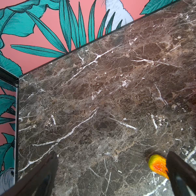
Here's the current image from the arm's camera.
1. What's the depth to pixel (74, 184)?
roughly 30.1 cm
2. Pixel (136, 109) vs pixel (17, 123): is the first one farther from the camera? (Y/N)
N
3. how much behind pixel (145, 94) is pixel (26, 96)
roughly 15.0 cm
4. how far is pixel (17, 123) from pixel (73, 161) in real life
roughly 29.1 cm
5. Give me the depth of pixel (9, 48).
roughly 46.3 cm
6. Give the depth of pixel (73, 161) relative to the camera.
roughly 32.2 cm
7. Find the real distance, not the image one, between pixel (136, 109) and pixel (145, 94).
roughly 5.6 cm
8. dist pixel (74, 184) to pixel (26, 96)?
roughly 35.4 cm
